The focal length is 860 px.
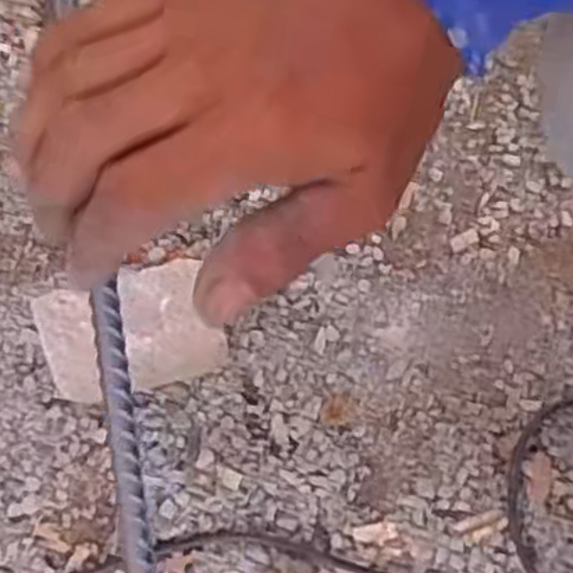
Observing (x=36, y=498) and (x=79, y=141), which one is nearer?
(x=79, y=141)

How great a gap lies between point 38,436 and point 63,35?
379 mm

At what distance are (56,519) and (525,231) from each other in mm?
373

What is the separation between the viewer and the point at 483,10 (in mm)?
259

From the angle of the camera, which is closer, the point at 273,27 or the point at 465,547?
the point at 273,27

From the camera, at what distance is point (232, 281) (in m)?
0.25

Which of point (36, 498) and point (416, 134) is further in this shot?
point (36, 498)

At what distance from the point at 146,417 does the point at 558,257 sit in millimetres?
305

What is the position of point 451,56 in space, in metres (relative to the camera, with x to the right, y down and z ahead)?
(0.050, -0.070, 0.260)

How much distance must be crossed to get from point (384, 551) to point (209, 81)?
0.42m

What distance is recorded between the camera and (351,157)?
24.8 centimetres

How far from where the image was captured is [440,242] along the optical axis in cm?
61.0

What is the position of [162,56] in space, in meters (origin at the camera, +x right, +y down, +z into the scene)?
(-0.036, -0.067, 0.244)

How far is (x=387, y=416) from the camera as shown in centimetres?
59.4

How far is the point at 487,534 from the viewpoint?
58.2 cm

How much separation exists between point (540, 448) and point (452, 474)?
0.199 ft

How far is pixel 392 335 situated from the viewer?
1.975 feet

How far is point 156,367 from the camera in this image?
1.686 feet

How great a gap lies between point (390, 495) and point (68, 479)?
0.695 feet

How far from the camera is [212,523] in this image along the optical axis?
581 millimetres

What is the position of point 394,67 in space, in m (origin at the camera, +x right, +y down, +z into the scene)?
(0.032, -0.065, 0.253)
